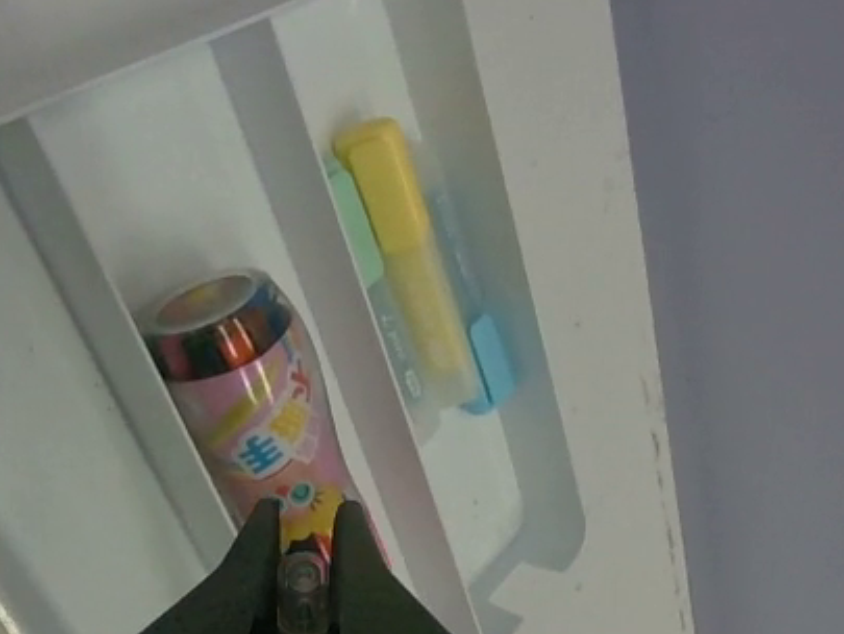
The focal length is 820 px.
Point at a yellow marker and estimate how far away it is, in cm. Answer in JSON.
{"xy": [371, 151], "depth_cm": 28.5}
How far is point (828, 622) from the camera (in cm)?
54.1
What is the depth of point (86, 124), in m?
0.230
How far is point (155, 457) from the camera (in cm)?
25.7
